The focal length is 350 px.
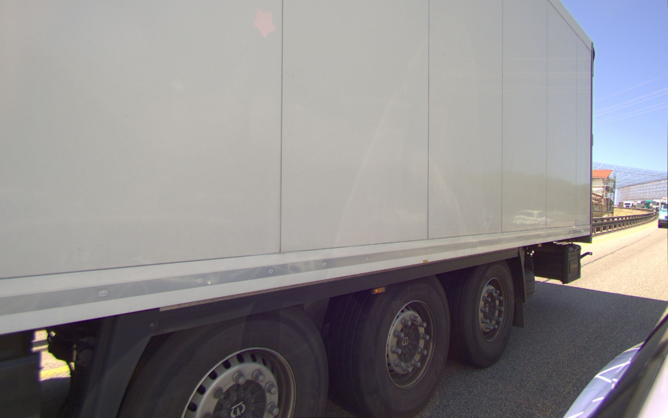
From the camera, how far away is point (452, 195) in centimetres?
265

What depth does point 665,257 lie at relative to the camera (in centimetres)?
1051

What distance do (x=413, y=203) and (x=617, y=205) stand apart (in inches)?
3420

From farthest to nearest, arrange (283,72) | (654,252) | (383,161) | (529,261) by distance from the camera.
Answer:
(654,252) > (529,261) > (383,161) > (283,72)

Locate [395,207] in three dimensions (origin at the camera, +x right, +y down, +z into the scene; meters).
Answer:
(0.36, 0.01, 1.88)

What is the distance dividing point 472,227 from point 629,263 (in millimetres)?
9566

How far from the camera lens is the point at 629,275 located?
7673 mm

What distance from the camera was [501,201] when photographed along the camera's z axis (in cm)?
317

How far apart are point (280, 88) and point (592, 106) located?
229 inches

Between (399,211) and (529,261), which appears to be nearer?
(399,211)

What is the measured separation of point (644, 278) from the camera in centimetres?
729

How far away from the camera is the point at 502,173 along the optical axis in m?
3.16

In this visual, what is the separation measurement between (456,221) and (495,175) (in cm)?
73

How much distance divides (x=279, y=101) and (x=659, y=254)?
48.8 ft

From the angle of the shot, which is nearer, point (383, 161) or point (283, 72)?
point (283, 72)

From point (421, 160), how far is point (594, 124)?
4761 mm

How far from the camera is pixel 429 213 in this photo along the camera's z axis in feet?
7.94

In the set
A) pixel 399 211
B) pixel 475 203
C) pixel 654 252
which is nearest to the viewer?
pixel 399 211

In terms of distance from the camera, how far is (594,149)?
530 centimetres

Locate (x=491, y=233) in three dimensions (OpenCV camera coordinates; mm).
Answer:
(1421, 240, 3025)

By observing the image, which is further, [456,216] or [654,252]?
[654,252]

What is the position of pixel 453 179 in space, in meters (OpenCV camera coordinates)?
(0.95, -0.19, 2.65)

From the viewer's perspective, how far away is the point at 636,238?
55.6 feet
